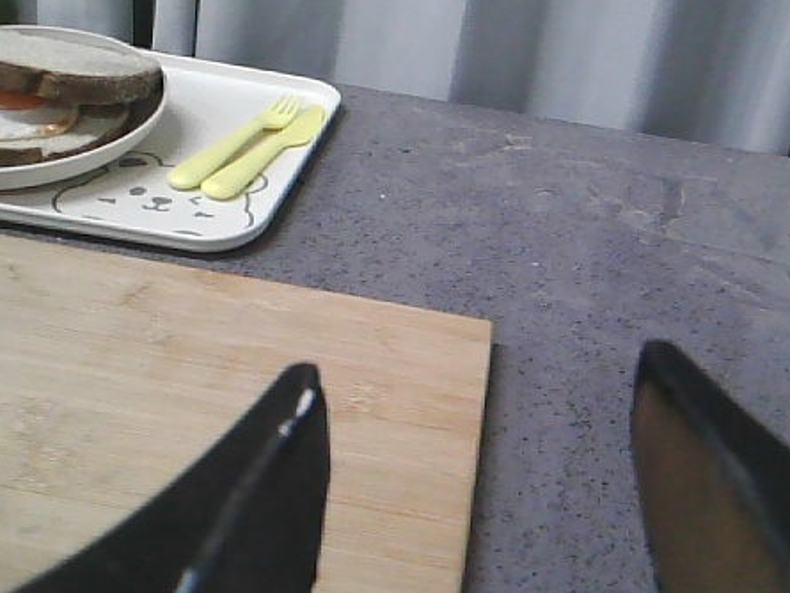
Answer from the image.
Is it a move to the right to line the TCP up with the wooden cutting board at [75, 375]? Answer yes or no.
no

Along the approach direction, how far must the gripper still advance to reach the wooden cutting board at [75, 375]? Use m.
0.218 metres forward.

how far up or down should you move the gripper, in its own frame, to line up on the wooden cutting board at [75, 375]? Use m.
0.136 metres down.

